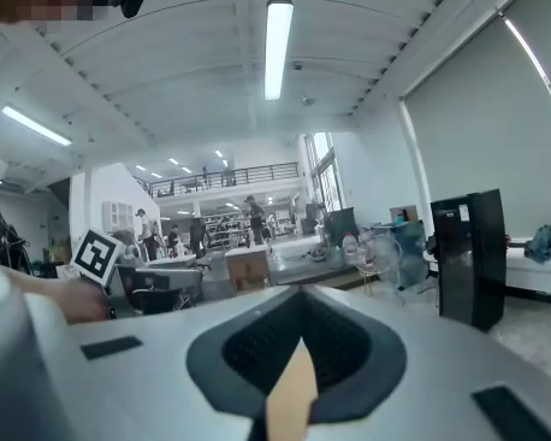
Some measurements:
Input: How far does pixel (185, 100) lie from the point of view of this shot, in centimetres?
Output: 213
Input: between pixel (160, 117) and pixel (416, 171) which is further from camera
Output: pixel (160, 117)
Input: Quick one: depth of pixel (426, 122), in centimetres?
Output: 167
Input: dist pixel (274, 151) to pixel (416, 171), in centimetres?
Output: 525
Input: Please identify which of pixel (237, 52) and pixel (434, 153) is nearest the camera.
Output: pixel (237, 52)
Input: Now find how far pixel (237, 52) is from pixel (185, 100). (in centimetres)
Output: 109
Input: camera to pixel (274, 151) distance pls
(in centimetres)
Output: 643
